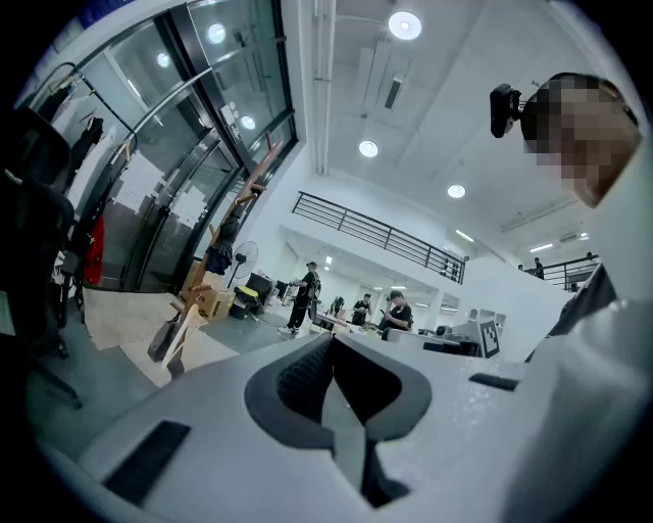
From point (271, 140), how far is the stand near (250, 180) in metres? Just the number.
3.27
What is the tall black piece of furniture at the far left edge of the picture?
An office chair
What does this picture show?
A wide fisheye view of a bright, high-ceilinged workspace with a dark gripper in front, a person with a blurred face close by on the right, and several people farther back.
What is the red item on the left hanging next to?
The glass wall or doors
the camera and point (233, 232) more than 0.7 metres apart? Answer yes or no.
no
